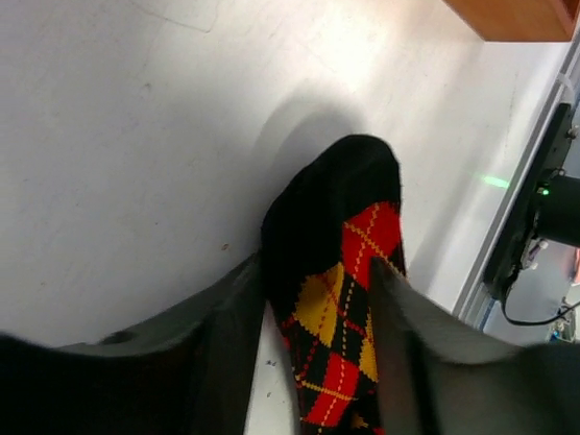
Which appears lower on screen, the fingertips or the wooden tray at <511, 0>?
The fingertips.
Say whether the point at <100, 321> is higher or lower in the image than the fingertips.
Lower.
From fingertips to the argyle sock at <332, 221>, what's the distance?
2.4 centimetres.
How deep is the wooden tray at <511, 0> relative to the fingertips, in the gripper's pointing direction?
11.6 centimetres.
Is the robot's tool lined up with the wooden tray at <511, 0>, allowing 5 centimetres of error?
No.
